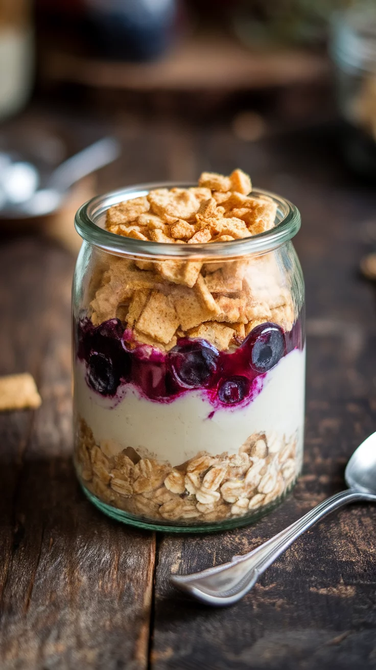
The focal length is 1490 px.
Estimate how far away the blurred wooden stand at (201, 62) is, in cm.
114.4
